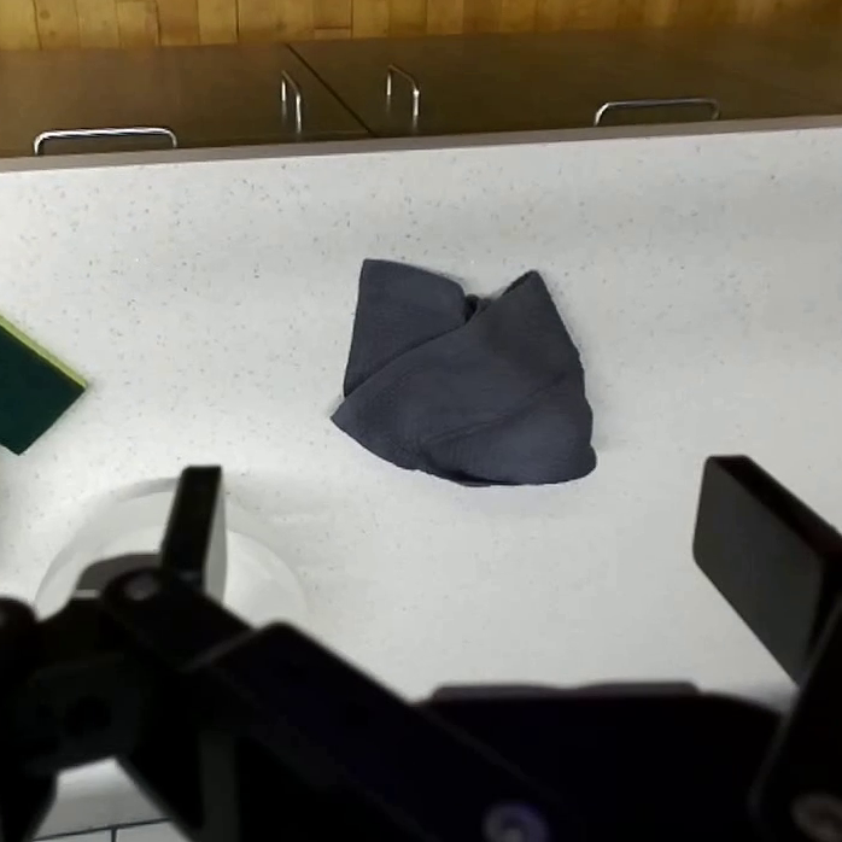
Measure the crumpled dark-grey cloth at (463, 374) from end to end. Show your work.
Real size ≈ 17.1 cm
Opposite edges: (345, 366), (585, 384)
Size in pixels = √((585 - 345)² + (384 - 366)²) = 241 px
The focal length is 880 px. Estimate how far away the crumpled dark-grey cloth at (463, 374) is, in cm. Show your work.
Depth = focal length × real size / size in pixels = 880 × 17.1 / 241 = 62.4 cm
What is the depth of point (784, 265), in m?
0.646
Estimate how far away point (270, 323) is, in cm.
61.2
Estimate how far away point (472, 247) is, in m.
0.605
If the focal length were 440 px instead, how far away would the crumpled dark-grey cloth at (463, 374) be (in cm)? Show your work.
Depth = focal length × real size / size in pixels = 440 × 17.1 / 241 = 31.2 cm
